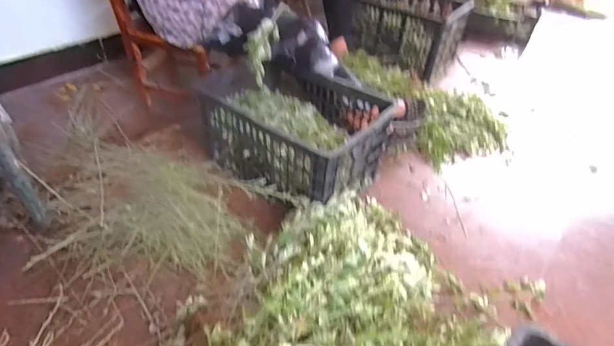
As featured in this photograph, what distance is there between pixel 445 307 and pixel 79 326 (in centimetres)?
81.1

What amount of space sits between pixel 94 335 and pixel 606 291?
1.177 meters

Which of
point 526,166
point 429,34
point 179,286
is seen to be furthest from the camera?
point 429,34

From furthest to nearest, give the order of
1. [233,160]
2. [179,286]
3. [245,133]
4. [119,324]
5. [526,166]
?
1. [526,166]
2. [233,160]
3. [245,133]
4. [179,286]
5. [119,324]

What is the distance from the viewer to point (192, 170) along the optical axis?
106.0 cm

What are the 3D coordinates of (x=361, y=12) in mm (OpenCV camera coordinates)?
(241, -718, 1757)

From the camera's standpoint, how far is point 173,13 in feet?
3.636

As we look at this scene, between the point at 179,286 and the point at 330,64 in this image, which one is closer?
the point at 179,286

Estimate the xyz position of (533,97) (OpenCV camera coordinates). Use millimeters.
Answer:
(994, -329, 1735)

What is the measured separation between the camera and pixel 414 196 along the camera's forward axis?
1167mm

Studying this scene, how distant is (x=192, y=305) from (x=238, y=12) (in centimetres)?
81.3

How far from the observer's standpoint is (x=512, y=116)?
1.582m

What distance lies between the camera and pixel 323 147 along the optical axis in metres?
1.122

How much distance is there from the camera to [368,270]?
2.675ft

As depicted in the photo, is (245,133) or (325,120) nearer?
(245,133)

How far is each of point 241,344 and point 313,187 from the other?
0.431m

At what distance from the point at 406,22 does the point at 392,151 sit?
684 mm

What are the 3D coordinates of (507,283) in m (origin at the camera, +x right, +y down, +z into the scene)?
(0.494, 0.274, 0.953)

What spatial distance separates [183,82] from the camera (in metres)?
1.524

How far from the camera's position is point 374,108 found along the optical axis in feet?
3.707

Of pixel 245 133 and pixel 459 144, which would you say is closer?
pixel 245 133

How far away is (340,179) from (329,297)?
0.337m

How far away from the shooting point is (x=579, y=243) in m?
1.055
